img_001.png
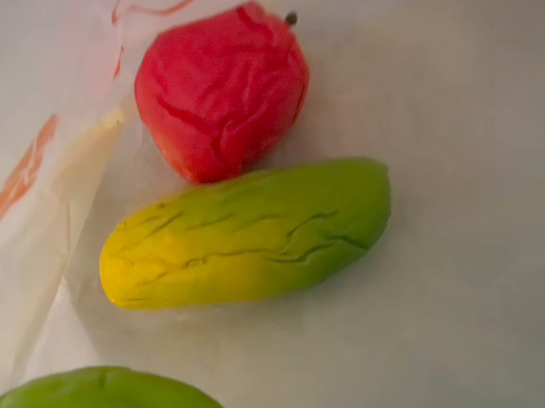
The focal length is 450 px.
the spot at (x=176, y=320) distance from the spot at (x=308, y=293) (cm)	6.1
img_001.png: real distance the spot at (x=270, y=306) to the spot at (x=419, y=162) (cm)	8.2
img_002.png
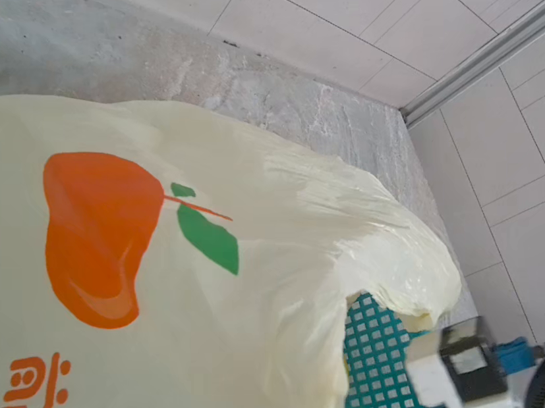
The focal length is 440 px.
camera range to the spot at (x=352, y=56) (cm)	67.8
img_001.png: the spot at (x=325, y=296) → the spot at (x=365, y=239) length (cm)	2.8
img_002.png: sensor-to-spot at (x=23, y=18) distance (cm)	39.4
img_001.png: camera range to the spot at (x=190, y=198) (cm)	19.5
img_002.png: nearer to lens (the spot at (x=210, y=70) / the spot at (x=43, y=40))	spot at (x=43, y=40)
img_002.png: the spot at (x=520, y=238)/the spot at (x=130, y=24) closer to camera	spot at (x=130, y=24)
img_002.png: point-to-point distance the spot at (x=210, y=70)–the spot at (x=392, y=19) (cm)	29.6
